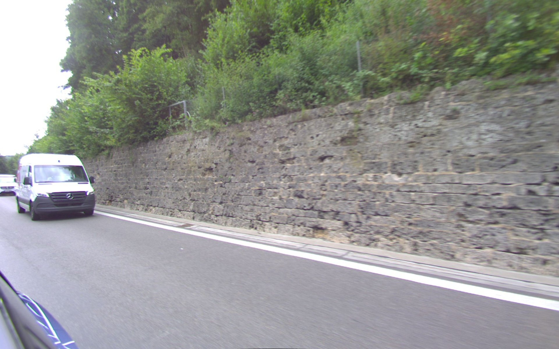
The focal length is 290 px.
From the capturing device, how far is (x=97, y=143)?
17820 mm

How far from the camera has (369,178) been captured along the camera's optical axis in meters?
5.97

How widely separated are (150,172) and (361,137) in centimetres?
967

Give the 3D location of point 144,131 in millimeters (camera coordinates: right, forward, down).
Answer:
(-6267, 13932, -1945)

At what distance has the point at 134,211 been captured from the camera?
12658 millimetres

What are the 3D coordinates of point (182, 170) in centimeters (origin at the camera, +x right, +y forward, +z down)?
(-345, 1085, -11)

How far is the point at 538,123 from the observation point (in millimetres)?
4437

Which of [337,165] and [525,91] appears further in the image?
[337,165]

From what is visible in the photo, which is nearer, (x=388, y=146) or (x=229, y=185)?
(x=388, y=146)

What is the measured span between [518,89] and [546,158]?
118cm

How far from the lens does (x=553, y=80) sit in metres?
4.46

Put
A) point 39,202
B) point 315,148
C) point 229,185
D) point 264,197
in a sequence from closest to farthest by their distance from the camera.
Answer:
point 315,148, point 264,197, point 229,185, point 39,202

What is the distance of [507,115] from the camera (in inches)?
186

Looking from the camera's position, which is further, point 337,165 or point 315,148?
point 315,148

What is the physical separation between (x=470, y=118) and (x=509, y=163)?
0.95 m

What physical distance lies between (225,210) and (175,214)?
274cm

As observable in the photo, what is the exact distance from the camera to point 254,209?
7.90 meters

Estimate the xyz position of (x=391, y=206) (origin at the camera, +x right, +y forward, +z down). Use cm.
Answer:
(221, 553, 60)

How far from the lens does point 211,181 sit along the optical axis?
9510mm

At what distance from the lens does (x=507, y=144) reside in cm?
460

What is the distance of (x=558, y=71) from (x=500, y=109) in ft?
2.84

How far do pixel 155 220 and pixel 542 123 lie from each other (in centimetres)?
1057

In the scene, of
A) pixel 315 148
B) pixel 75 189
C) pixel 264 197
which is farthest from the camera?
pixel 75 189
